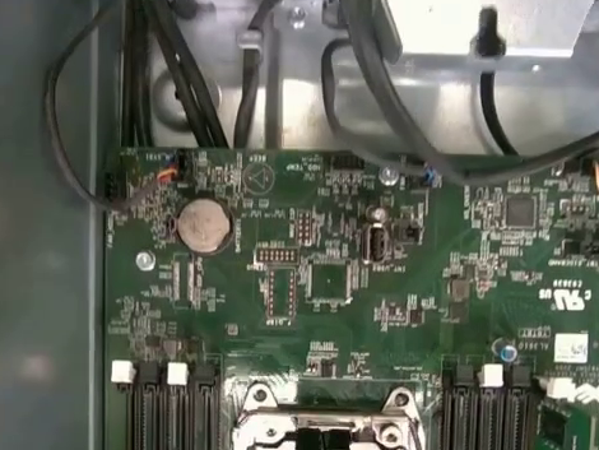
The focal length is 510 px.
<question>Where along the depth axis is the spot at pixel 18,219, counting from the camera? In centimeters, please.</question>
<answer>14.1</answer>
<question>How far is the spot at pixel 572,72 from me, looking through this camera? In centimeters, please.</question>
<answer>21.3</answer>
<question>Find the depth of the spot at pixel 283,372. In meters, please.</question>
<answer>0.197</answer>
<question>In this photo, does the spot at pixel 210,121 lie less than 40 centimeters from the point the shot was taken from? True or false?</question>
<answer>True.</answer>
